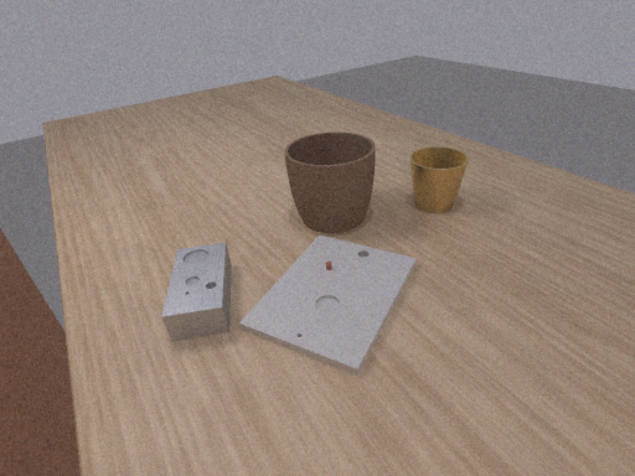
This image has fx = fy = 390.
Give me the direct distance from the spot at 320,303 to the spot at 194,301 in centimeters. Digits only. 13.7
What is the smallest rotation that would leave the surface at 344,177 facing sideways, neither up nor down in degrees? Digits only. 1
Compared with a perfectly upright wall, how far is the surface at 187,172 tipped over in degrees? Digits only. 90
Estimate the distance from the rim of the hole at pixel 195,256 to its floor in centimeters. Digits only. 0.4
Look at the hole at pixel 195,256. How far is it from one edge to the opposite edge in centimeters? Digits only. 3.1
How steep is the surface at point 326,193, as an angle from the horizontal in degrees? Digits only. 86
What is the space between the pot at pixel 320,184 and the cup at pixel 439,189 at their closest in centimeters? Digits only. 5.6
